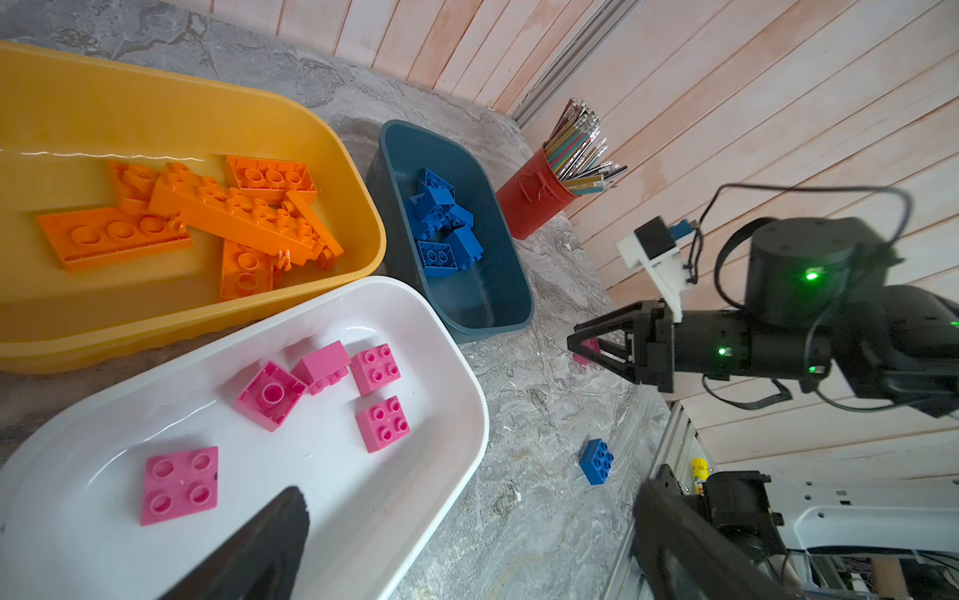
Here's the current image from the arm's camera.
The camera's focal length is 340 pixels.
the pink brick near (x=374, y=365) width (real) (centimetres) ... 3.5
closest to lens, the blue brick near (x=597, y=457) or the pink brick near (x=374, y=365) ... pink brick
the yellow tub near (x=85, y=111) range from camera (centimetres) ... 21.3
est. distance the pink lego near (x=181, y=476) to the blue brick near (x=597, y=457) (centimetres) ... 42.8
